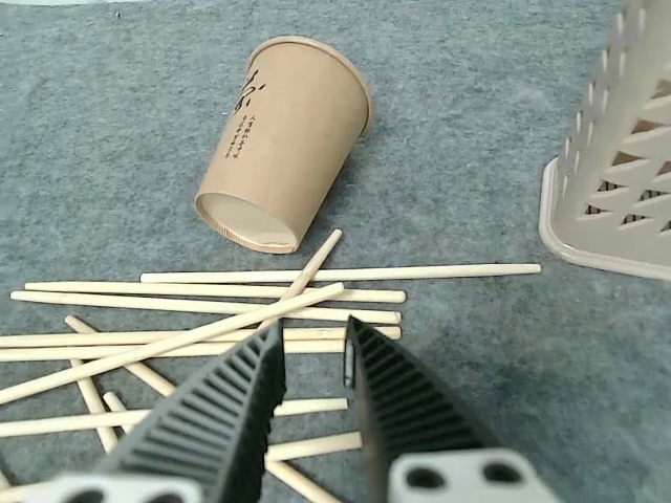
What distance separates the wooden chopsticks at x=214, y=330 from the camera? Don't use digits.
two hundred five millimetres
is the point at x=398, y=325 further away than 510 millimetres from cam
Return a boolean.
false
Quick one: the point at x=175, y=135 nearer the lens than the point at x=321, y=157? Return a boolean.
false
